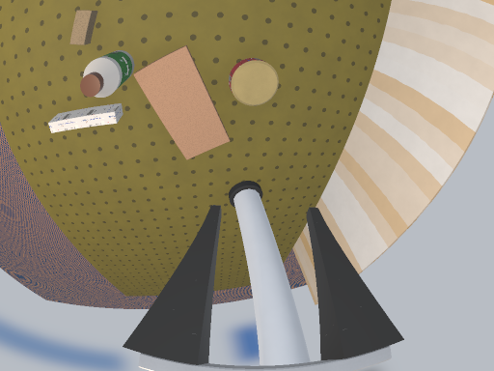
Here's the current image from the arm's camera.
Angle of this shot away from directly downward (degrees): 46
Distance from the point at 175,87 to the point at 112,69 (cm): 12
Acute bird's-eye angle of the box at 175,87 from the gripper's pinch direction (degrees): 71
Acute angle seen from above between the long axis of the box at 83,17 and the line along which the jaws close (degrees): 67
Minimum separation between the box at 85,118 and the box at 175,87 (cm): 6
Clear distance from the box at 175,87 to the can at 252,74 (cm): 4
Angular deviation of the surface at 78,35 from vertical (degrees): 90
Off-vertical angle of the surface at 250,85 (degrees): 90
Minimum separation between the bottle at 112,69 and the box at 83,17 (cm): 4
